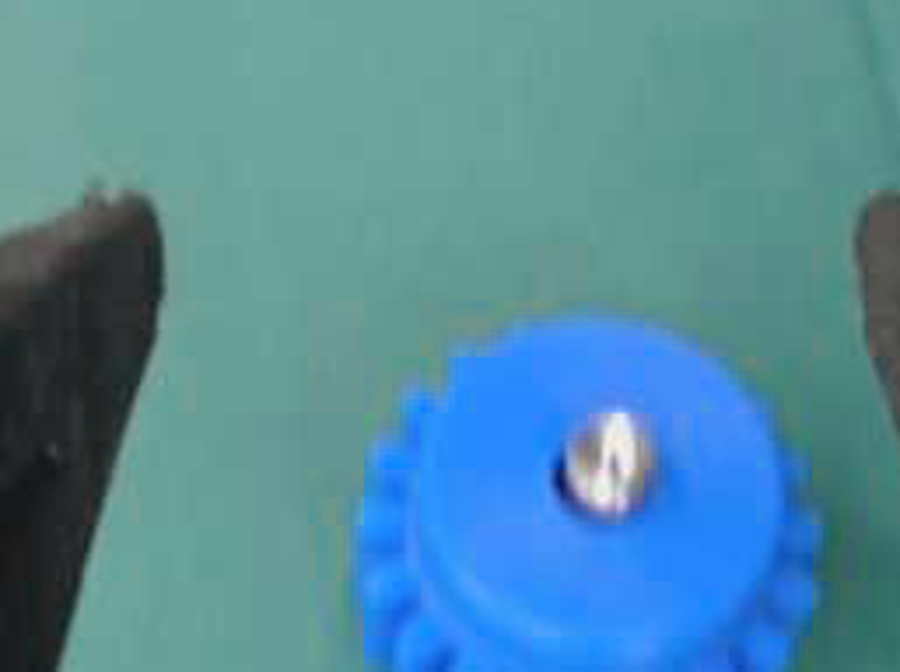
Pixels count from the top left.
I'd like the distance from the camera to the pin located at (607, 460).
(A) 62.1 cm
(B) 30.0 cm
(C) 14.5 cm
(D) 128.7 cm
(B)
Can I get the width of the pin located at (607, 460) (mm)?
12 mm
